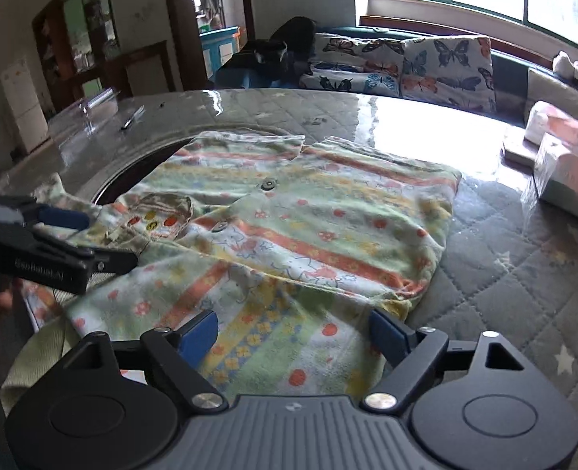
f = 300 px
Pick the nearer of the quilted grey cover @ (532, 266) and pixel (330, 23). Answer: quilted grey cover @ (532, 266)
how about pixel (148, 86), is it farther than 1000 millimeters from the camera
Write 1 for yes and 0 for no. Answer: 1
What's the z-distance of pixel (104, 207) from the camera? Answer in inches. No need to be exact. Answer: 11
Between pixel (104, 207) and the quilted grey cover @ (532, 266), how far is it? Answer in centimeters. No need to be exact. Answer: 41
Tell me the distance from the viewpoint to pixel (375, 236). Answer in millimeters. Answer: 212
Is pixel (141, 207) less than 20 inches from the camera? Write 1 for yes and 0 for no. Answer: 1
